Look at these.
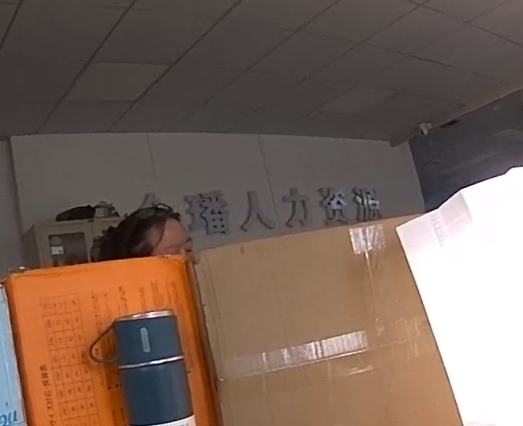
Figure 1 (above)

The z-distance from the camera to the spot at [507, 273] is 0.53 m.
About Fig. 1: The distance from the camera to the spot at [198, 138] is 5.04 m.
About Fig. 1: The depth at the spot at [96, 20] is 2.97 m.
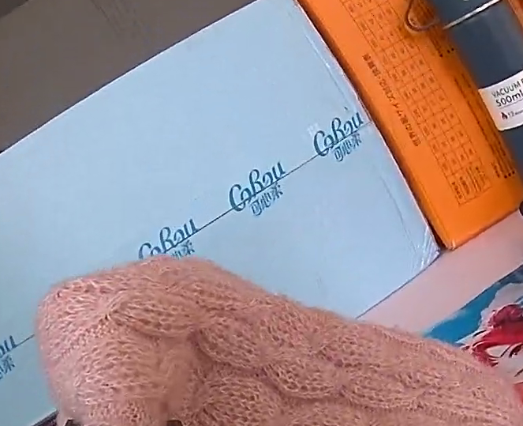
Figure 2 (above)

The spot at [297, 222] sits 0.49 m from the camera.
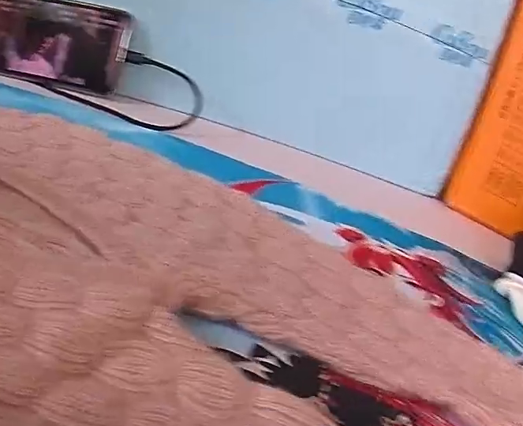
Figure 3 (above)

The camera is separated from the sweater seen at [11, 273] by 0.19 m.
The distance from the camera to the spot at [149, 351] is 0.19 m.
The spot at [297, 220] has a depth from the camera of 0.36 m.
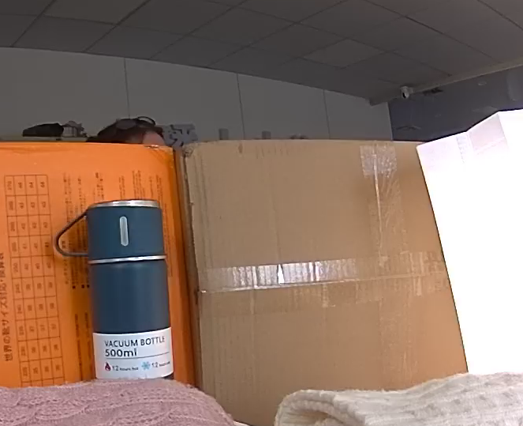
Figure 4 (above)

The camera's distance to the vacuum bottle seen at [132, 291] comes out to 0.45 m.
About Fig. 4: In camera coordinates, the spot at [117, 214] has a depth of 0.45 m.
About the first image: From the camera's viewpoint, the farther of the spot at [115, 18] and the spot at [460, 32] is the spot at [460, 32].
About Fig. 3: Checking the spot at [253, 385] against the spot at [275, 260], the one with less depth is the spot at [253, 385].
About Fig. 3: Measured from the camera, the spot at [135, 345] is 0.19 m away.
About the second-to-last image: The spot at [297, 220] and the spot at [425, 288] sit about 0.09 m from each other.
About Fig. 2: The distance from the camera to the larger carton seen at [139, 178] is 0.46 m.
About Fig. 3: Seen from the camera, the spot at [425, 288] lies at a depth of 0.34 m.
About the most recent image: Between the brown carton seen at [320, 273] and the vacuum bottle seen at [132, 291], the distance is 0.19 m.
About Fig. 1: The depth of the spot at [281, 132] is 5.47 m.
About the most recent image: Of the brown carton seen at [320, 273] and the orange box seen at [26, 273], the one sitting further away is the brown carton.
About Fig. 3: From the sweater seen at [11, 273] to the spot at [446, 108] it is 0.42 m.
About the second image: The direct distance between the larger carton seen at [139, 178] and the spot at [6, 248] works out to 0.12 m.
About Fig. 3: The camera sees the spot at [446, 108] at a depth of 0.50 m.
